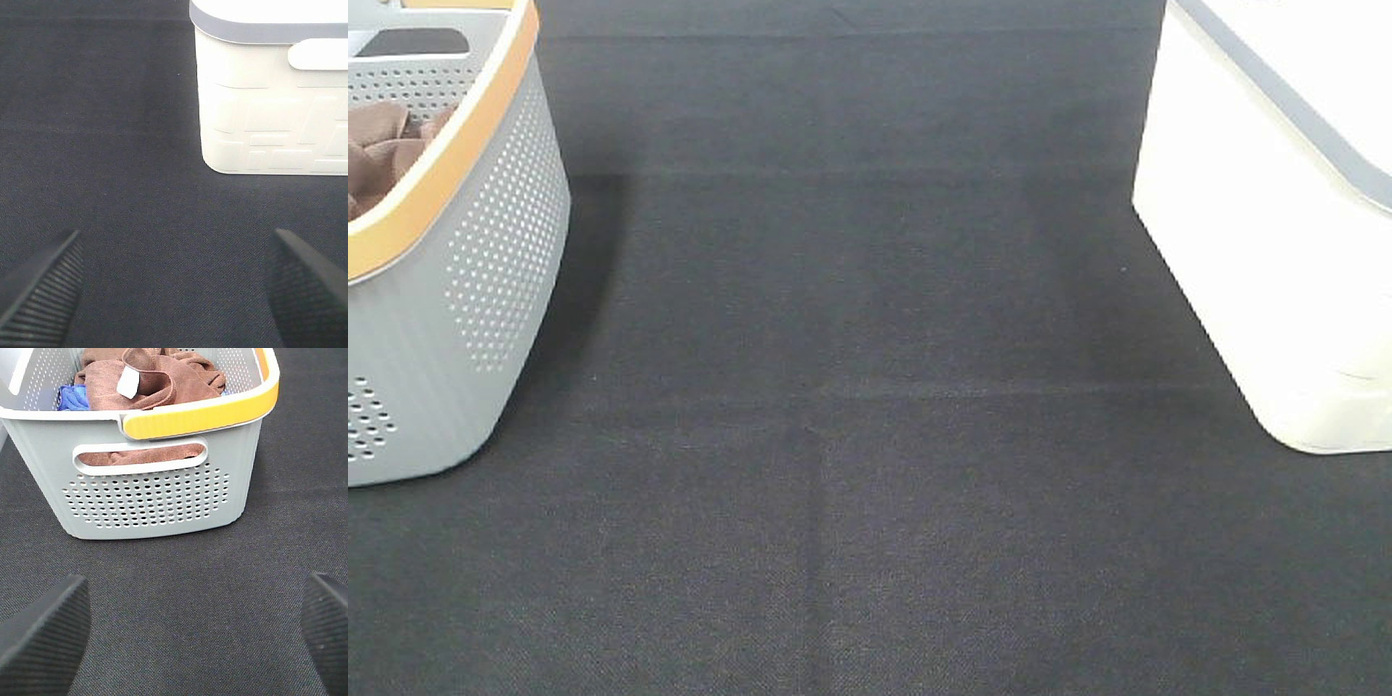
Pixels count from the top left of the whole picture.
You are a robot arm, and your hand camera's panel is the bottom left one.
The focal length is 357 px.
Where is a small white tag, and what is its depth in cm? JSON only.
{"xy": [127, 381], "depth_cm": 45.0}
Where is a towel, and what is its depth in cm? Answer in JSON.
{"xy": [160, 384], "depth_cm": 44.8}
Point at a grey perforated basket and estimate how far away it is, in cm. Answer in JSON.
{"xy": [146, 493], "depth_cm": 36.2}
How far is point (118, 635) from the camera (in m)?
0.35
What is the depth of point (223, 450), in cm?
33.4
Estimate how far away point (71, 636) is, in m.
0.10
